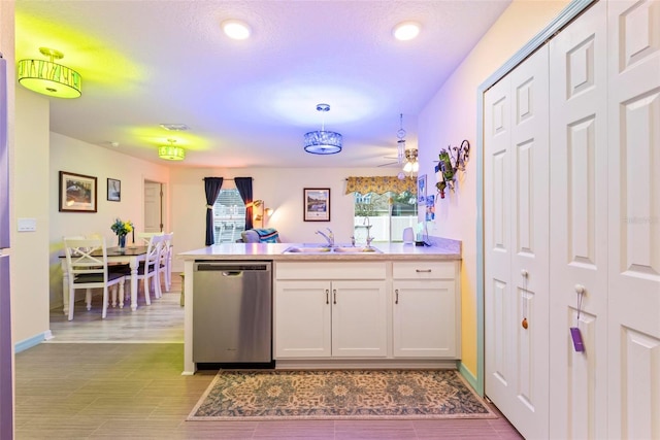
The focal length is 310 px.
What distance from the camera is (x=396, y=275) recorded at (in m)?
2.37

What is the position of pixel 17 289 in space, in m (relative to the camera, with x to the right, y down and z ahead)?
(-2.81, 0.62, 2.77)

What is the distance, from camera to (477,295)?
6.75ft

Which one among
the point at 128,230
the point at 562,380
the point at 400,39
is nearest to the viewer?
the point at 562,380

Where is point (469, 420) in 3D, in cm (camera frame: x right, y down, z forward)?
(81, 116, 179)

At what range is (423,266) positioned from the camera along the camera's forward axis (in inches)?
93.4

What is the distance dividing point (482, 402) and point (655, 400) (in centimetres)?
117

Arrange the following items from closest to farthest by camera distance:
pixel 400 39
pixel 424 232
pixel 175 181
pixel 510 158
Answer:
pixel 510 158 → pixel 400 39 → pixel 424 232 → pixel 175 181

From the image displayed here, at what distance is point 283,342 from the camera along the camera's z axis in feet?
7.77

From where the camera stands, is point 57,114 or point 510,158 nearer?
point 510,158

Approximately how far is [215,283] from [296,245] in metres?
0.89

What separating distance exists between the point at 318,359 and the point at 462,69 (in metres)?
2.46

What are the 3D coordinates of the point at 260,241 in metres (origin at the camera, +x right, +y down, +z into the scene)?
(-1.30, 0.40, 5.76)

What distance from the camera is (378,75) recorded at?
2.52 metres

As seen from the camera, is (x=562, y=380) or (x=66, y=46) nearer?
(x=562, y=380)

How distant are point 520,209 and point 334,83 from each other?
5.97 feet

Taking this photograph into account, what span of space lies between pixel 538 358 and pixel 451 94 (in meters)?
1.99

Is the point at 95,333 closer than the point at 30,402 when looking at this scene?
No

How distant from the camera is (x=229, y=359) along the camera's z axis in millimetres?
2361

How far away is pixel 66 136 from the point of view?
436 centimetres

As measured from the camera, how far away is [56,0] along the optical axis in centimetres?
166

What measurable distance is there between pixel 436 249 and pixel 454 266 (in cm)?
25

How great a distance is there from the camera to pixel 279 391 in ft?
6.89
